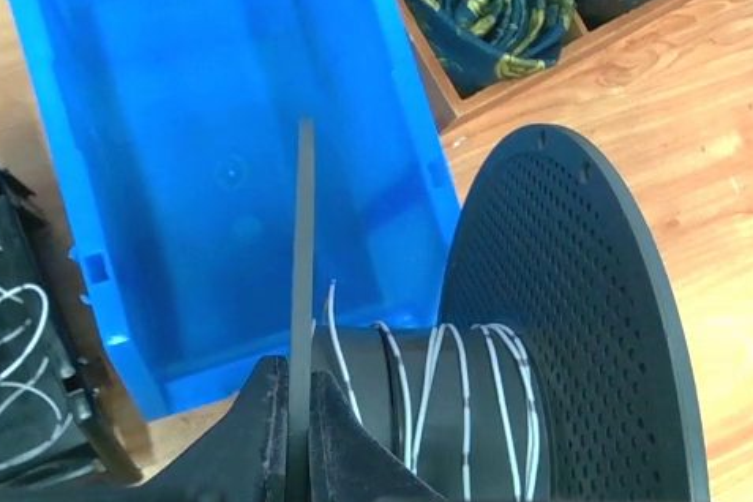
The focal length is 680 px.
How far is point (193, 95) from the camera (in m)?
0.38
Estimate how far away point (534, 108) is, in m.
0.41
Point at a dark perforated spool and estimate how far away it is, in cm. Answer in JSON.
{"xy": [558, 272], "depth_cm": 16.4}
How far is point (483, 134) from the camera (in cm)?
40.5
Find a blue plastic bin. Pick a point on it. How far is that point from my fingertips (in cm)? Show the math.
Where the fingertips would meet: at (299, 379), depth ≈ 14.9 cm
Blue plastic bin: at (209, 19), depth ≈ 38.5 cm
Forward = object depth - fingertip depth = 38.5 - 14.9 = 23.6 cm
Right of the fingertips ≈ -5.2 cm
Down from the fingertips ≈ -17.4 cm
Total distance = sqrt(forward^2 + right^2 + down^2) = sqrt(23.6^2 + (-5.2)^2 + (-17.4)^2) = 29.8 cm
